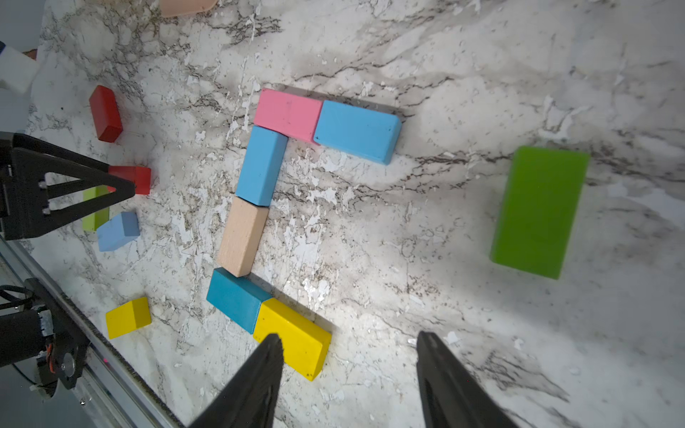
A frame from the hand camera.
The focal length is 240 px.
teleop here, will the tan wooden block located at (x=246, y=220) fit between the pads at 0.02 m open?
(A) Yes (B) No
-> B
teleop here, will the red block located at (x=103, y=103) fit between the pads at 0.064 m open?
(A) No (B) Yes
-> B
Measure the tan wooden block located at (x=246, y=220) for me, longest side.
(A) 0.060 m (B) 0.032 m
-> A
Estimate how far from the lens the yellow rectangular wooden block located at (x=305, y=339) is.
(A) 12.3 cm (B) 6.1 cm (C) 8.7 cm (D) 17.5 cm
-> D
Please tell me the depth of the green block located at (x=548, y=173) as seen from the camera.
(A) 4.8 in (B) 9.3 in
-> A
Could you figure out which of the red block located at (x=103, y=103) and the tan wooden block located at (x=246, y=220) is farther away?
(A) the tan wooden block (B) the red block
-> B
